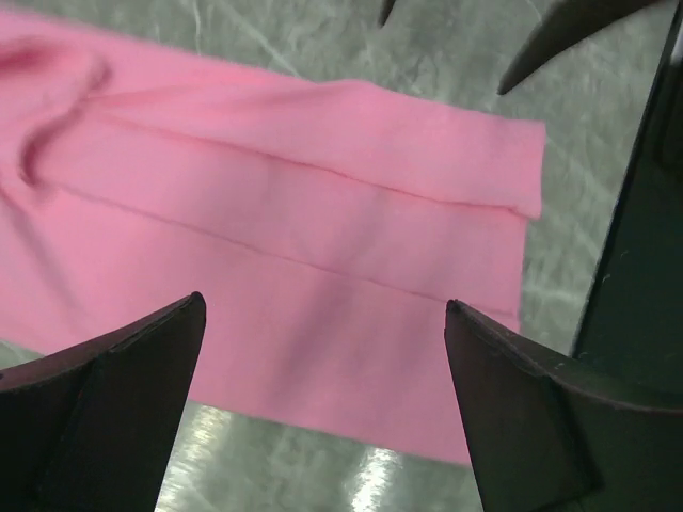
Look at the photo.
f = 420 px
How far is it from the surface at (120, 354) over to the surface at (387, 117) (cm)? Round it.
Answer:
31
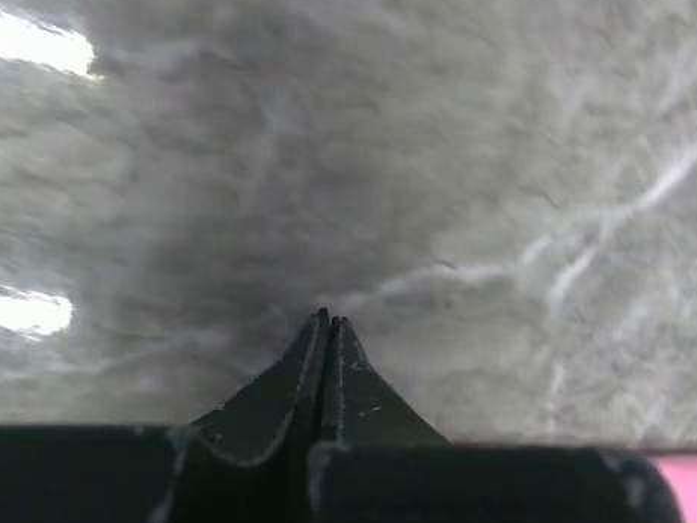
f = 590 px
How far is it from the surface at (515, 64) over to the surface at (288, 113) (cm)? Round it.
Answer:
6
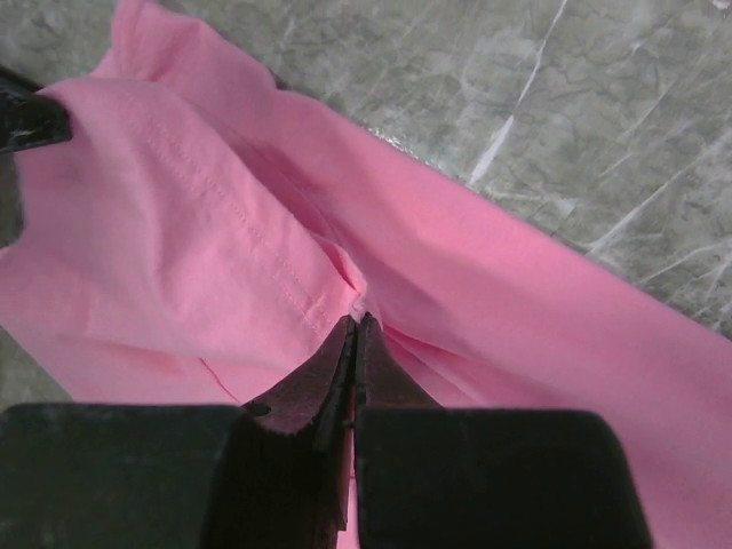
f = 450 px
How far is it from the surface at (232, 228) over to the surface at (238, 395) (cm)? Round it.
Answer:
9
